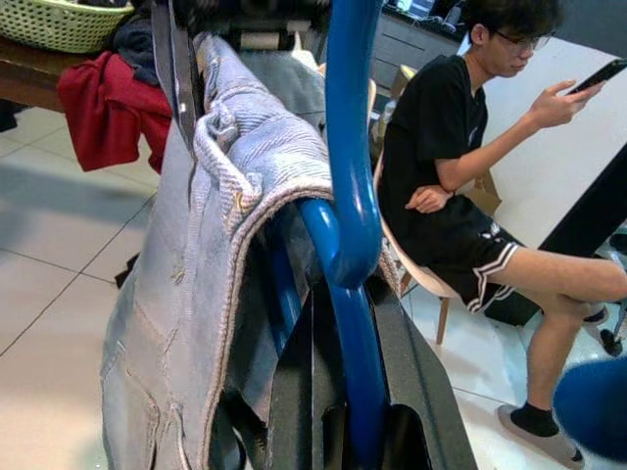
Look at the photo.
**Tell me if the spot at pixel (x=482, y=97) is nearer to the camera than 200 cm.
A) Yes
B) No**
A)

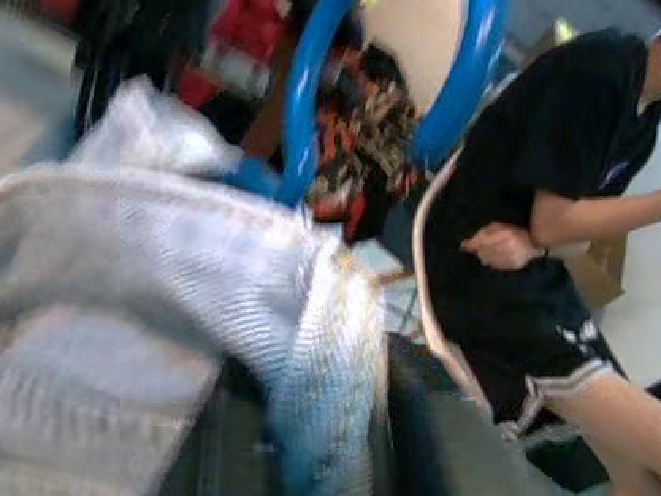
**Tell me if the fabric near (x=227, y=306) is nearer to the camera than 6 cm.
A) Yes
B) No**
B)

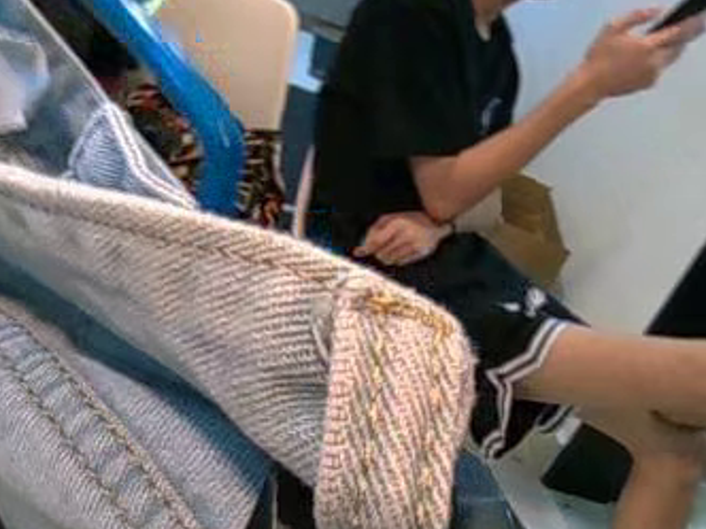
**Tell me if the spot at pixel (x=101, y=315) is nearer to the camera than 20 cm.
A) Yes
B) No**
A)

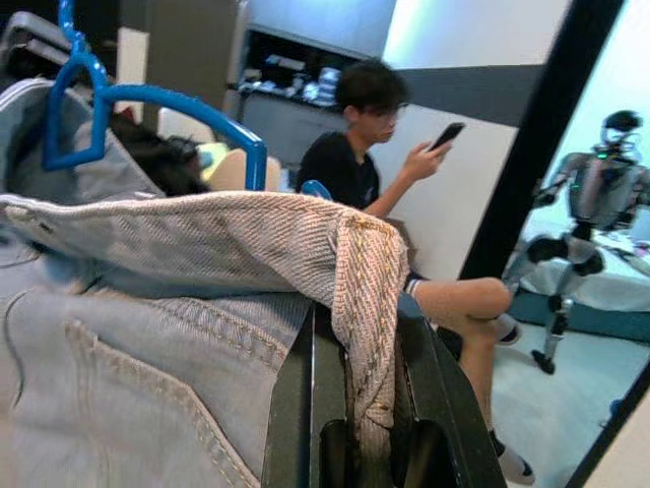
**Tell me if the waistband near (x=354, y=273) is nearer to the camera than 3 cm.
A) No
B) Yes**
A)

